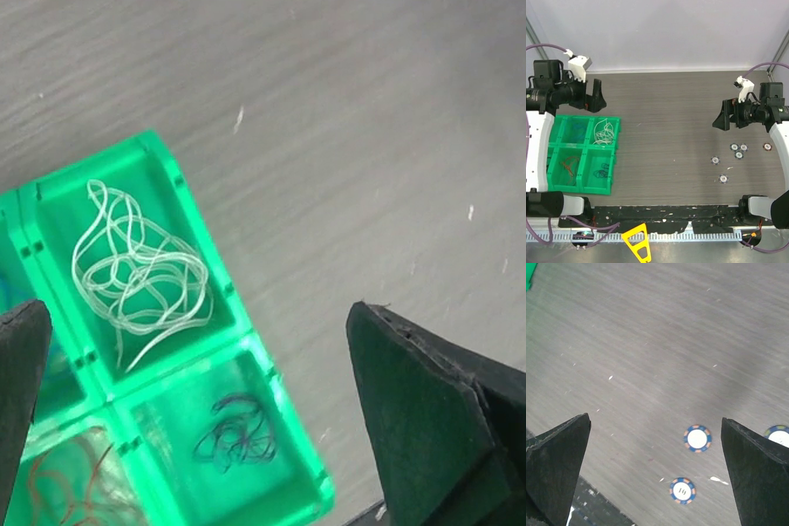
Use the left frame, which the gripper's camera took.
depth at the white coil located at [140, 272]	43.1 cm
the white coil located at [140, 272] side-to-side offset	5.9 cm to the left
